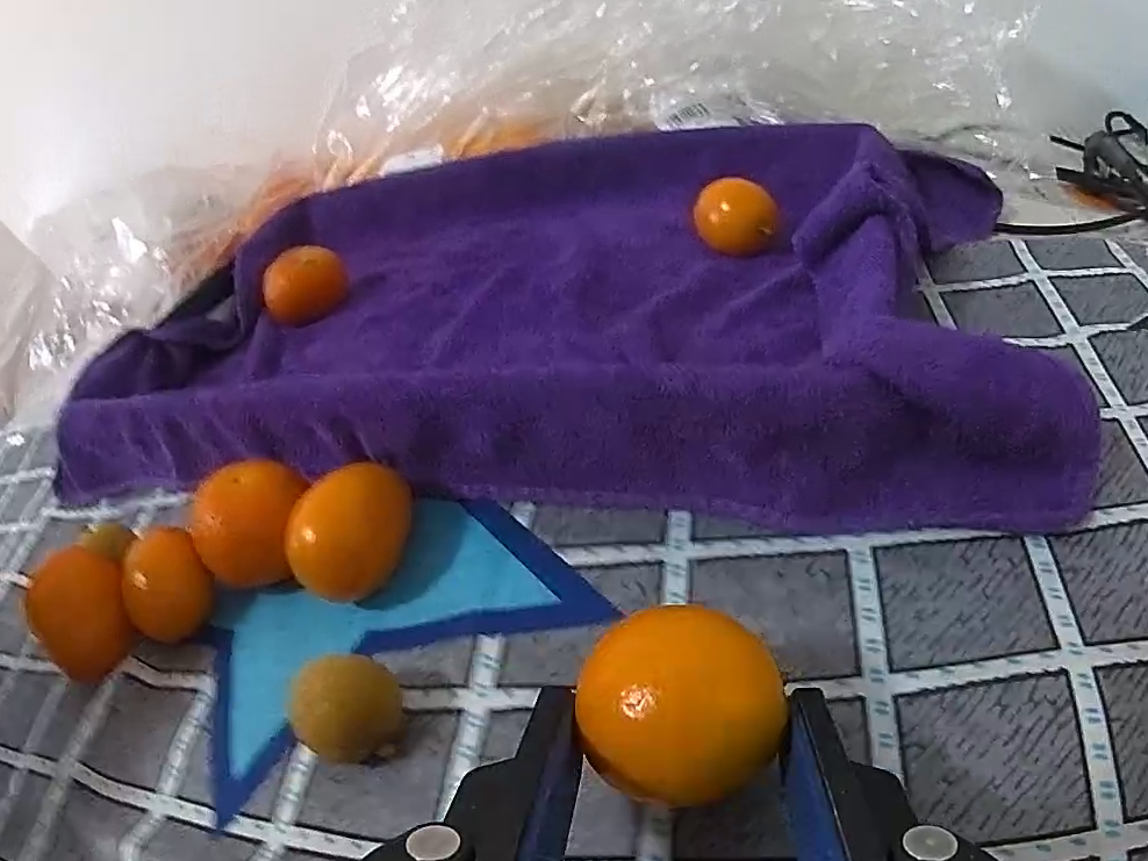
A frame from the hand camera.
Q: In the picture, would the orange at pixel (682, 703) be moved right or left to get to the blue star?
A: left
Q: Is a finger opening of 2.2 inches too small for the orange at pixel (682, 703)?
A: no
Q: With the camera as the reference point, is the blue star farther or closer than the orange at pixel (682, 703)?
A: farther
